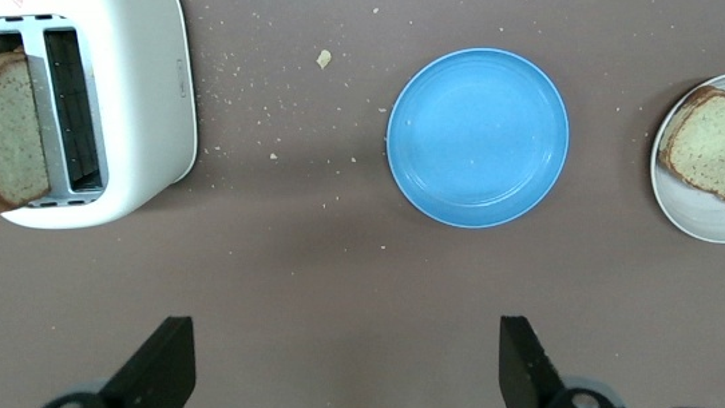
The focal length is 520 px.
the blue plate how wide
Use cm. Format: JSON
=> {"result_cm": 20.0}
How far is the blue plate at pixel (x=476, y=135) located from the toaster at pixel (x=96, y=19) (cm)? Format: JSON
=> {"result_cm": 38.5}
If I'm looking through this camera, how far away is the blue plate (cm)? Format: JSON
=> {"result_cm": 58.1}
